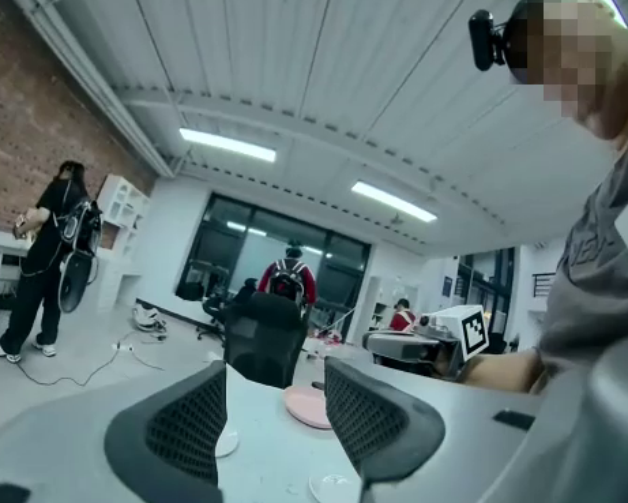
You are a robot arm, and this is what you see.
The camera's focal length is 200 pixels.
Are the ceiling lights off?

No, the ceiling lights are on.

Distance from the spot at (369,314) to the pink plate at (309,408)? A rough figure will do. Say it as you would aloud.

three hundred thirty centimetres

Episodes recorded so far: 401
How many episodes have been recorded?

401 episodes

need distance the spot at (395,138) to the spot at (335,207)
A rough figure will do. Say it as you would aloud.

two hundred fifteen centimetres

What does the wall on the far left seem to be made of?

It seems to be made of brick.

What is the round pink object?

It looks like a pink plate.

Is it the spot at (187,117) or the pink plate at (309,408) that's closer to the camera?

the pink plate at (309,408)

